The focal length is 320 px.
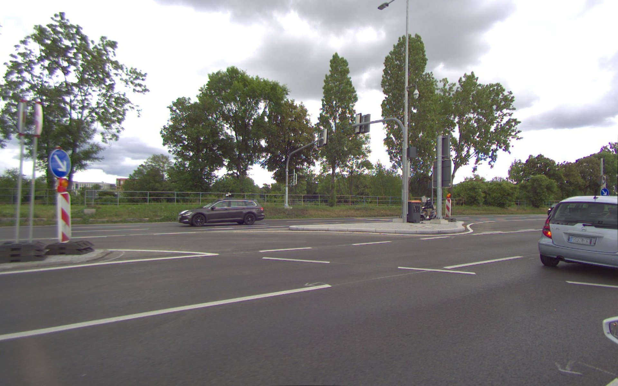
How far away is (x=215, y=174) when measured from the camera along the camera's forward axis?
3263 centimetres

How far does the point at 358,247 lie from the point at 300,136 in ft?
83.9

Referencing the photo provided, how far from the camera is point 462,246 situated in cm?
947

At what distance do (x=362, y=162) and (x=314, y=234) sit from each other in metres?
34.2

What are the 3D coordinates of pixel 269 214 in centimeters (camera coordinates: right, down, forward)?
(-250, 107, 1872)

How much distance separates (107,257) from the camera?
697cm

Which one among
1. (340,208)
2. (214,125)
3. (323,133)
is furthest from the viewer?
(340,208)

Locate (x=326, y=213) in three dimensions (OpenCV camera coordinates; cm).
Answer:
(139, 162, 2977)

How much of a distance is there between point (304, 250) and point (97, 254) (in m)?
4.79

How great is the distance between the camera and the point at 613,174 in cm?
7839

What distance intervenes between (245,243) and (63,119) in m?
28.9

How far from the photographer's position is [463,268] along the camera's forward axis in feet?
22.2

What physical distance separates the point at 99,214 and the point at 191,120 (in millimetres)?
11803

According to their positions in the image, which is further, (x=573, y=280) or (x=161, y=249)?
(x=161, y=249)

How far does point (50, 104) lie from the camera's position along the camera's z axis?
26544mm

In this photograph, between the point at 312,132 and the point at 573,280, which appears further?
the point at 312,132

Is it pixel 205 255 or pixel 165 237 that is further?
pixel 165 237

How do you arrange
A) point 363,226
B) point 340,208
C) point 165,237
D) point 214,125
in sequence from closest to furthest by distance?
point 165,237
point 363,226
point 214,125
point 340,208

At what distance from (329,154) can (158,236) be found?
2205cm

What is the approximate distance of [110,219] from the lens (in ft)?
67.6

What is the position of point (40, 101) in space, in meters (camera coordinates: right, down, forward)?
(-21.72, -7.21, 25.37)

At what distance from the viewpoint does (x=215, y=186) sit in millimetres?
33317

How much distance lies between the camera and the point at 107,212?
70.7ft
